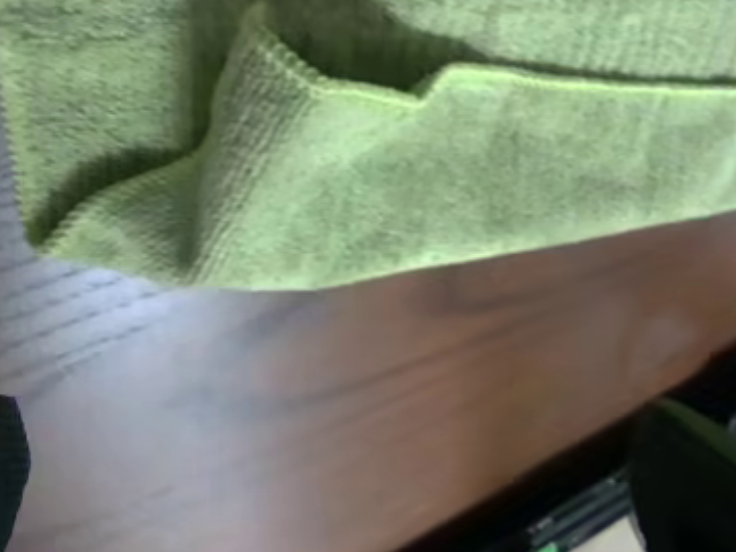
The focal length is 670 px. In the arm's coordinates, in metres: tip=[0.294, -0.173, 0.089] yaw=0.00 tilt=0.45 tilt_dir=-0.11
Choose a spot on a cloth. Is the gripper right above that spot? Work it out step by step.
Cloth: at (387, 50)
Going straight down, the gripper lands at: (153, 157)
Gap right in the image ≈ 0.070 m
Gap up in the image ≈ 0.021 m
Image right, in the arm's axes = (cos(yaw), sin(yaw)) = (cos(0.00), sin(0.00)) = (1.000, 0.000)
Image up, in the arm's axes = (-sin(yaw), cos(yaw)) = (0.000, 1.000)
Move = gap right × image right + gap up × image up = 0.070 × (1.000, 0.000) + 0.021 × (0.000, 1.000) = (0.070, 0.021) m
New position = tip + move = (0.294, -0.173) + (0.070, 0.021) = (0.364, -0.152) m
Length of the move = √(0.070² + 0.021²) = 0.073 m
Lined up (within 0.02 m)? 0.073 ≥ 0.02, so no
